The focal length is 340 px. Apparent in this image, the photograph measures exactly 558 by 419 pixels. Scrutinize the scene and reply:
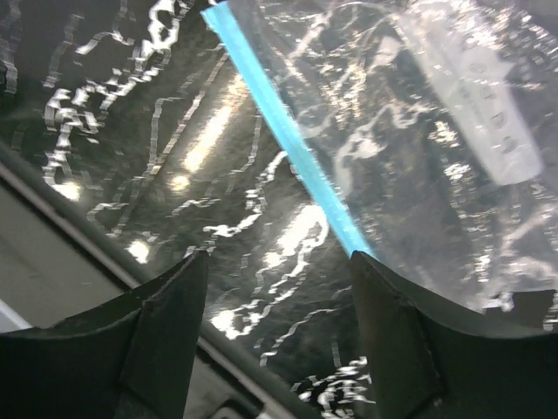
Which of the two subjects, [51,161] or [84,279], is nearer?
[51,161]

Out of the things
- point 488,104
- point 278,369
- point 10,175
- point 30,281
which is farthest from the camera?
point 30,281

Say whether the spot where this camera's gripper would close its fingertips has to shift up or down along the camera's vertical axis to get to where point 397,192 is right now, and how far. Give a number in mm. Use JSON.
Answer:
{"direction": "up", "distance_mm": 34}

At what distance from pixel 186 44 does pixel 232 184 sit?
108mm

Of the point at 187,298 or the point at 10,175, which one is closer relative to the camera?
the point at 187,298

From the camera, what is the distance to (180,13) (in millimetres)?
243

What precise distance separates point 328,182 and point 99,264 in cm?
23.1

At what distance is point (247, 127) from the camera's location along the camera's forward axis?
9.92 inches

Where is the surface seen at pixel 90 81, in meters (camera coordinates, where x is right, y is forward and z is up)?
(-0.156, 0.274, 0.107)

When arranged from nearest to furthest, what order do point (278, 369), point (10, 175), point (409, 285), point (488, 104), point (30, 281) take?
point (409, 285)
point (488, 104)
point (278, 369)
point (10, 175)
point (30, 281)

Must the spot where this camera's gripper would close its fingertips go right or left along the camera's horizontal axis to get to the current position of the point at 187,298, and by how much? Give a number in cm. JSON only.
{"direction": "left", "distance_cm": 3.0}

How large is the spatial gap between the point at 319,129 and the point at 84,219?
0.756ft

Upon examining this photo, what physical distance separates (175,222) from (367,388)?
0.698 ft

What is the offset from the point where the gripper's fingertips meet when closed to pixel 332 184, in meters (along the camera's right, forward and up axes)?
(0.038, 0.097, 0.040)

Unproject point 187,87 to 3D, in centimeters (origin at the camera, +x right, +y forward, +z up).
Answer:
(-7.1, 25.5, 9.4)

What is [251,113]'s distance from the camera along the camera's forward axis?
0.249 m

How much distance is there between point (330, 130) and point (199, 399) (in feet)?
0.925

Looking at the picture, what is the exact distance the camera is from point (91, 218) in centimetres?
31.0

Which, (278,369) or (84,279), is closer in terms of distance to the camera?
(278,369)

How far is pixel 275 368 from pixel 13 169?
1.002 feet

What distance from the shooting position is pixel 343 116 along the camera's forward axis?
23.3cm

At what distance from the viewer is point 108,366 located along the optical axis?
64 millimetres

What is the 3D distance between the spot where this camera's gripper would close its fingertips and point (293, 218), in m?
0.113

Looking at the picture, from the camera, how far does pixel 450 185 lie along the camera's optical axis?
22.7 centimetres

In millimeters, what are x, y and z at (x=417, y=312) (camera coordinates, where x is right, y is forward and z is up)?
(32, 81, -23)

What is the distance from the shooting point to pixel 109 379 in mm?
65

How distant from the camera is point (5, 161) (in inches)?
12.52
